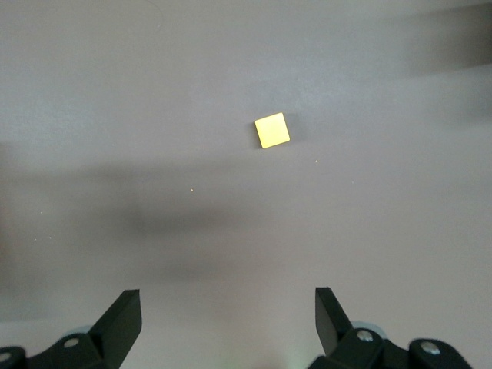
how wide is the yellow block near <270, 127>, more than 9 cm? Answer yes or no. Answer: no
